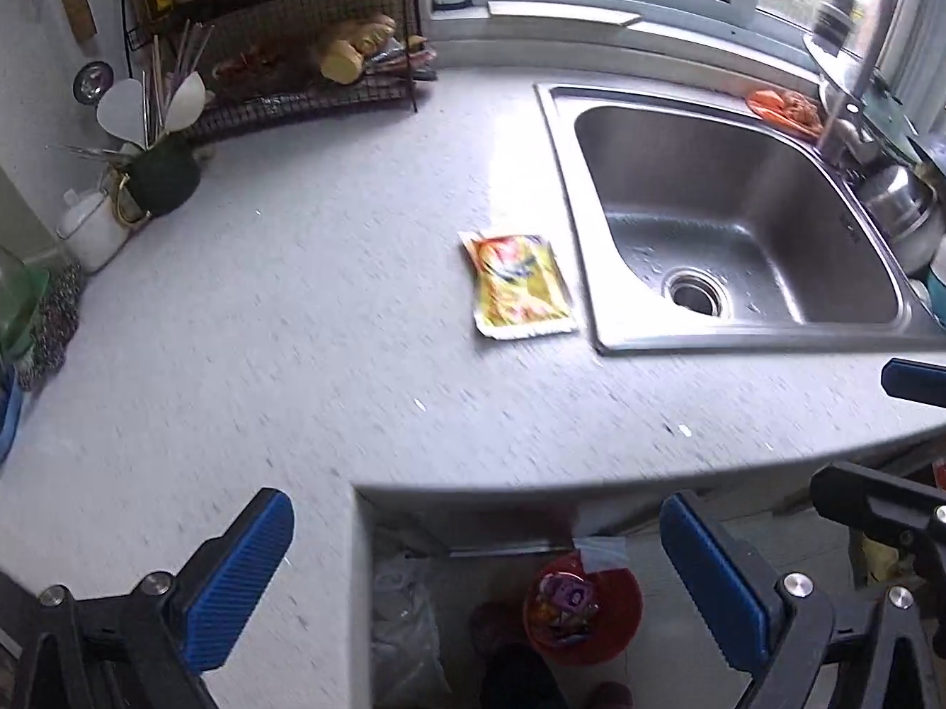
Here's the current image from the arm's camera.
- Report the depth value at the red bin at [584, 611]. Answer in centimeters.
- 75.5 centimeters
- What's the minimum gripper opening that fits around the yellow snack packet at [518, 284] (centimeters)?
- 6.3 centimeters
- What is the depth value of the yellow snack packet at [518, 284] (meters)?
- 0.293 meters
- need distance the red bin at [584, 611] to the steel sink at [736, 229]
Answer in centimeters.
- 76.0 centimeters
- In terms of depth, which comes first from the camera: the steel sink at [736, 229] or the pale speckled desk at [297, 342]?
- the pale speckled desk
